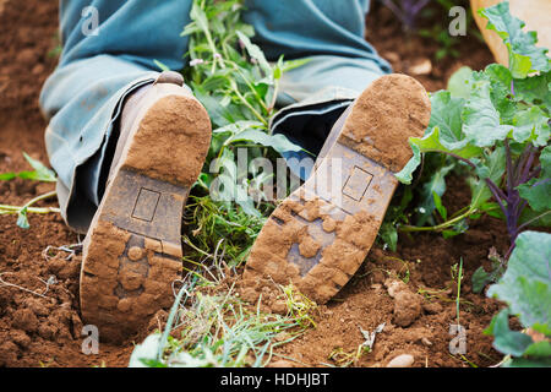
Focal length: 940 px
the boot at pixel (143, 210) maximum length - 0.290 m
the boot at pixel (143, 210) distance from viewpoint - 0.998 m
